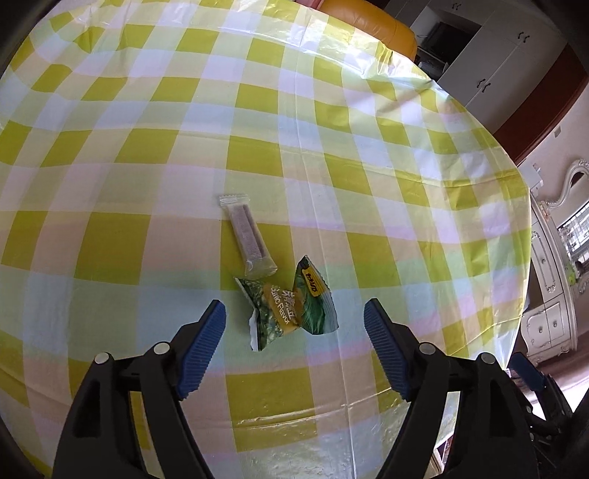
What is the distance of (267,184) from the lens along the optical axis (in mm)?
204

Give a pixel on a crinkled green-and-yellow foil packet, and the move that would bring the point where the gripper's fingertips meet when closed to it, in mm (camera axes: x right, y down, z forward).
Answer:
[274, 313], offset (-12, 5, -3)

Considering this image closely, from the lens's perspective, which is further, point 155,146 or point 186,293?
point 155,146

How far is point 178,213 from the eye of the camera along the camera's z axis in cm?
15.7

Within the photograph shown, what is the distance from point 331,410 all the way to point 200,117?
1.007ft

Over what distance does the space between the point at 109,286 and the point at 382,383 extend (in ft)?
0.716

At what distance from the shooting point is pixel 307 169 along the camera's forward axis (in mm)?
235

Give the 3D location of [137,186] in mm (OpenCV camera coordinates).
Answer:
(-133, -49, 152)

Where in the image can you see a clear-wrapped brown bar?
[249, 236]

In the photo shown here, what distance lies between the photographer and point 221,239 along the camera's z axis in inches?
6.34

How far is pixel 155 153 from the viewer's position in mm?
173

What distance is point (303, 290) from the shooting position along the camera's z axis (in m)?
0.137

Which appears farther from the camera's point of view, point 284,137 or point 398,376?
point 284,137

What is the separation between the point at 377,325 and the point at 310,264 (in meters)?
0.062

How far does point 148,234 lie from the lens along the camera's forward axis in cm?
14.0

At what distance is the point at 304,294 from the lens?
0.136 m

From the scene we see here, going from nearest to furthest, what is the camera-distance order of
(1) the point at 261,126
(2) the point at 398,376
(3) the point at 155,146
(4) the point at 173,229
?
(2) the point at 398,376 → (4) the point at 173,229 → (3) the point at 155,146 → (1) the point at 261,126

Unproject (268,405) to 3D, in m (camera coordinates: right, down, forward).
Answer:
(-0.017, 0.103, 0.119)

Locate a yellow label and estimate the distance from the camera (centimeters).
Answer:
[314, 294], 13.7 centimeters

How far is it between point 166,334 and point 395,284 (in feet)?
0.661
